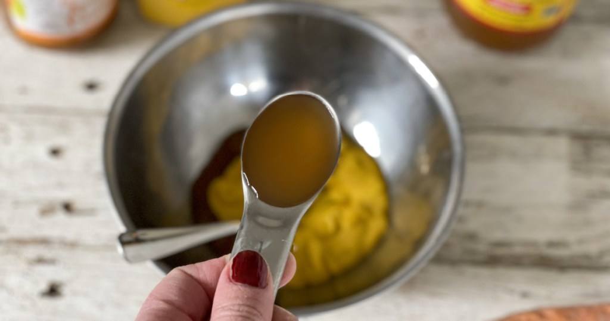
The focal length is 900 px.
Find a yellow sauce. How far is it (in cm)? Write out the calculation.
Location: (327, 216)
Endpoints: (211, 208), (386, 219)
Size in pixels = √((386 − 211)² + (219 − 208)²) = 175 px
True size ≈ 9.6 cm
Depth = focal length × true size ÷ size in pixels = 900 × 9.6 ÷ 175 = 49.4 cm
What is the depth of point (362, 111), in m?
0.54
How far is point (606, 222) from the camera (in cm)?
49.6
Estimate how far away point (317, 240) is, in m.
0.48
